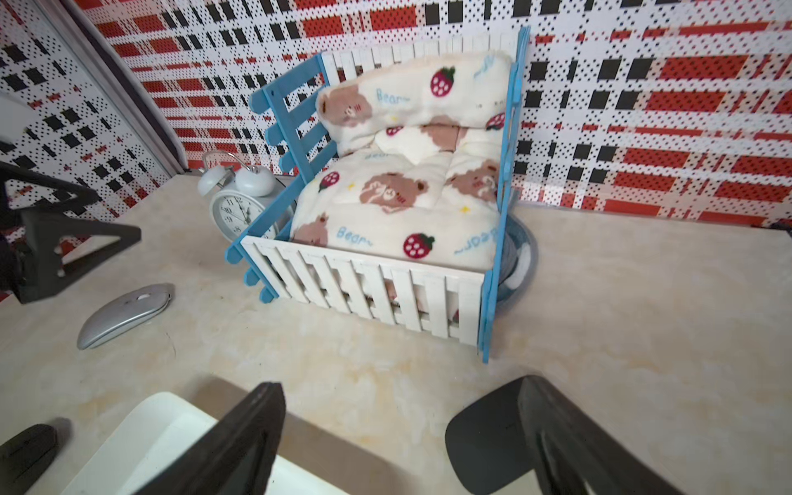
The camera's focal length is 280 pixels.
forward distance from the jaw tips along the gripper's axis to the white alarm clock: 0.291 m
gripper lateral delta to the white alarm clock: Left 0.194 m
